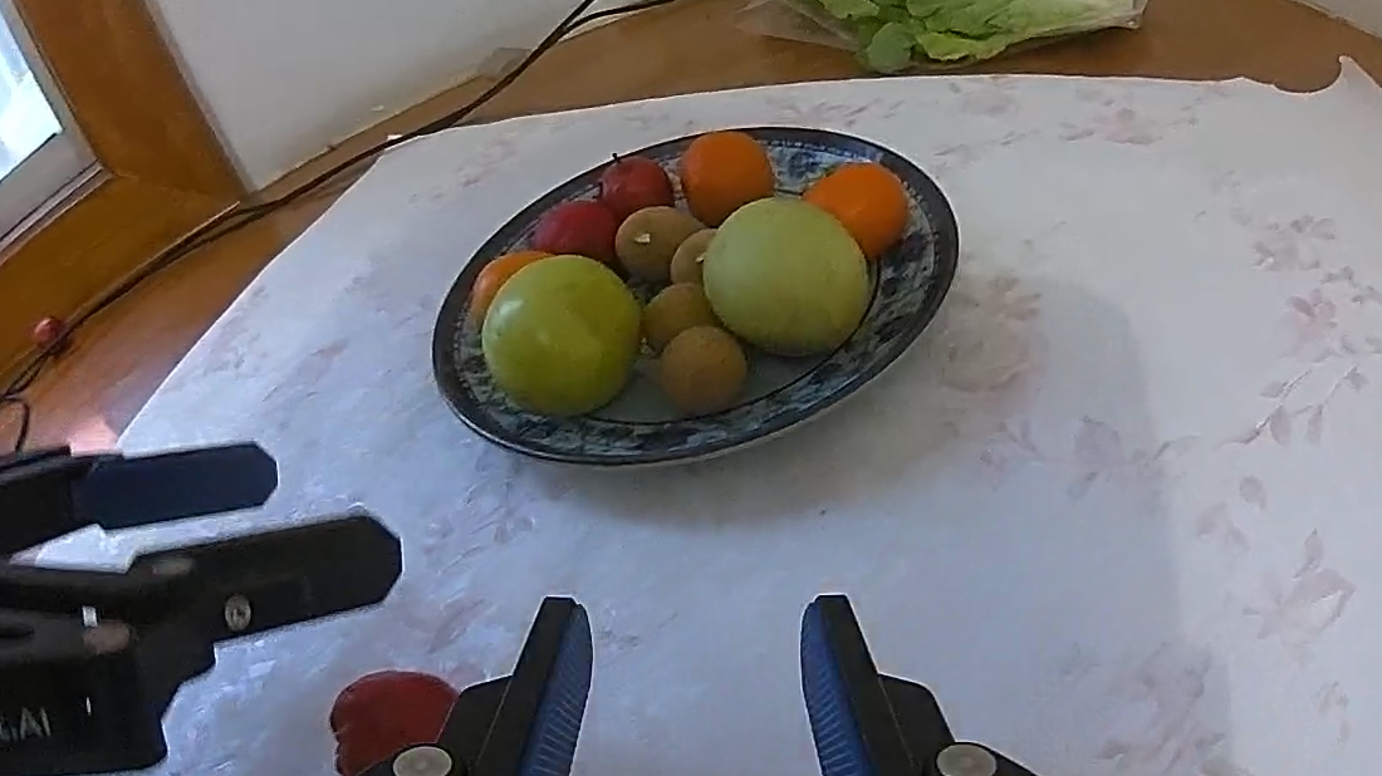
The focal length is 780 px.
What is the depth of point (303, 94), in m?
0.512
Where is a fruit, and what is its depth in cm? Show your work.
Location: (785, 270)
Endpoints: (713, 240), (864, 315)
Size in the image = sqrt((864 - 713)^2 + (315 - 240)^2) = 169 px
Physical size ≈ 4.6 cm
Depth = focal length * physical size / size in the image = 780 * 4.6 / 169 = 21.2 cm
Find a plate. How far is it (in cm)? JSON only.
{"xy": [638, 430], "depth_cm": 21.5}
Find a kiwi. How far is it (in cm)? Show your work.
Location: (701, 367)
Endpoints: (703, 325), (703, 413)
Size in the image = 413 - 325 = 88 px
Physical size ≈ 2.3 cm
Depth = focal length * physical size / size in the image = 780 * 2.3 / 88 = 20.4 cm
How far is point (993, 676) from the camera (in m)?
0.149
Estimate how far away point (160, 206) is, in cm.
49.3
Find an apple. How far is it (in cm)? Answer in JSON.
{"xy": [583, 225], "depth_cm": 25.8}
